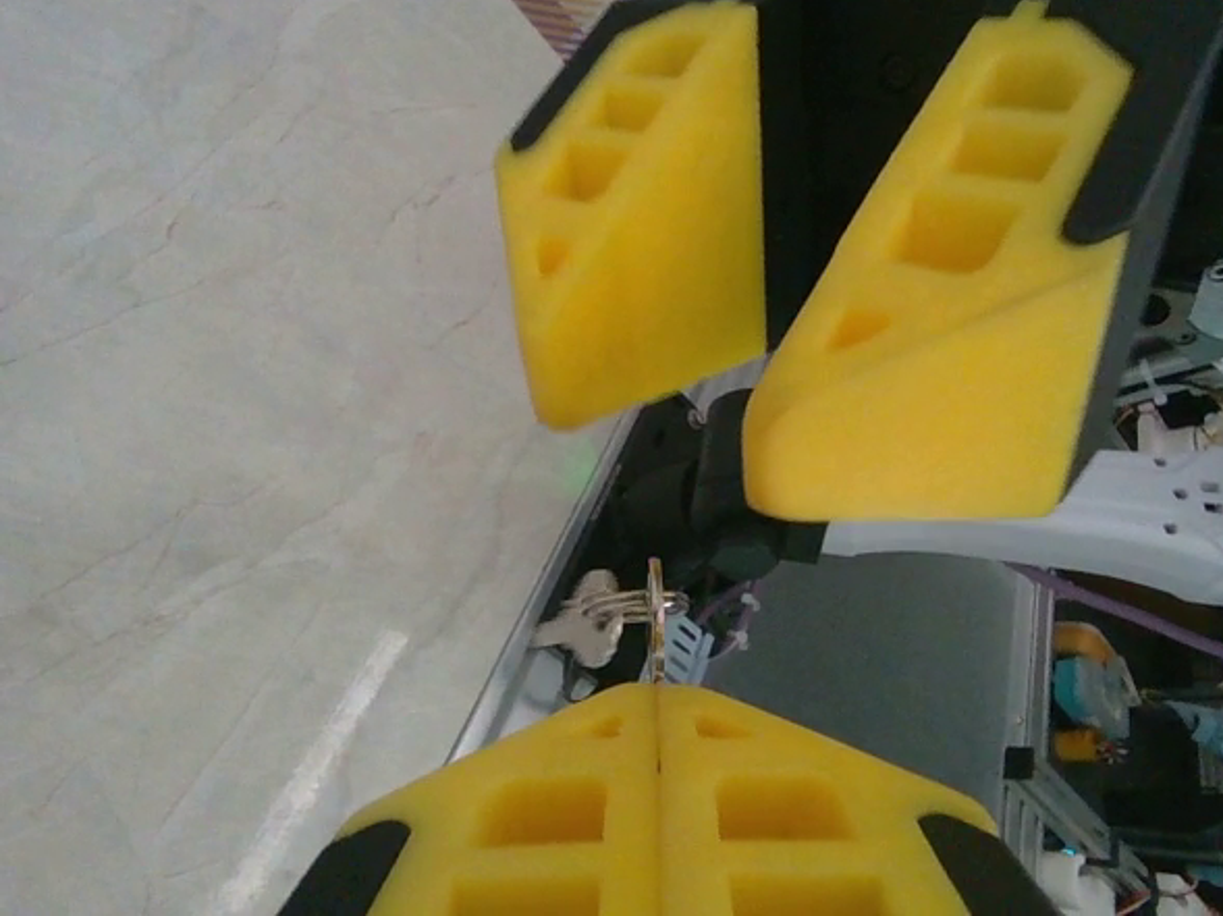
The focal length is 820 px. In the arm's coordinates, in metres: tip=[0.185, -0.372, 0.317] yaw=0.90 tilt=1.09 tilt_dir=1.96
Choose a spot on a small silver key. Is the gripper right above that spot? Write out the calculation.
Small silver key: pixel (588, 634)
Where the gripper would land: (90, 770)
Offset right in the image ≈ 0.213 m
Offset up in the image ≈ 0.071 m
Image right, in the arm's axes = (cos(yaw), sin(yaw)) = (cos(0.90), sin(0.90)) = (0.622, 0.783)
Image up, in the arm's axes = (-sin(yaw), cos(yaw)) = (-0.783, 0.622)
Move = offset right × image right + offset up × image up = 0.213 × (0.622, 0.783) + 0.071 × (-0.783, 0.622) = (0.077, 0.211) m
New position = tip + move = (0.185, -0.372) + (0.077, 0.211) = (0.262, -0.161) m
Length of the move = √(0.077² + 0.211²) = 0.225 m
Lined up (within 0.02 m)? 0.225 ≥ 0.02, so no
